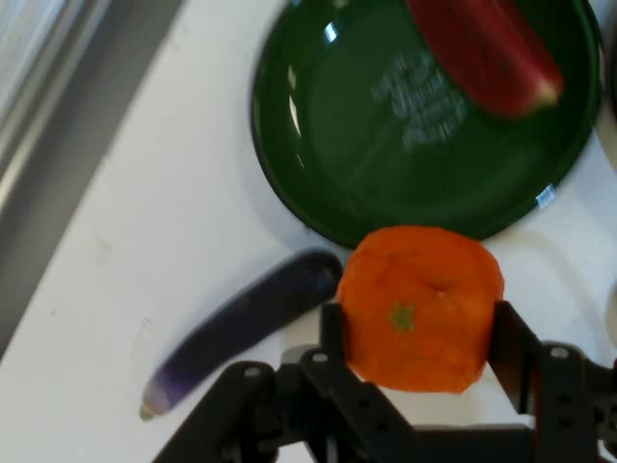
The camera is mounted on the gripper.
How far is the orange at 421,307 from me, looking through this camera?
The distance between the camera and the orange at 421,307 comes out to 16.2cm.
So how far is the spot at 67,54 from the orange at 421,307?
Straight-line distance, the spot at 67,54 to the orange at 421,307: 42.9cm.
What's the camera depth reading for the spot at 532,102?
The spot at 532,102 appears at a camera distance of 34.7cm.
Please compare the spot at 482,117 and the spot at 566,394 and say which is nearer to the camera.
The spot at 482,117 and the spot at 566,394 differ in depth, and the closer of them is the spot at 566,394.
Work out how far the spot at 182,113 is from the camera's viewpoint.
Relative to the camera, the spot at 182,113 sits at a depth of 43.9cm.
Distance of the spot at 178,185 from the lens?
Relative to the camera, the spot at 178,185 sits at a depth of 43.7cm.
From the camera, how far is the spot at 177,136?
In camera coordinates, the spot at 177,136 has a depth of 43.9cm.
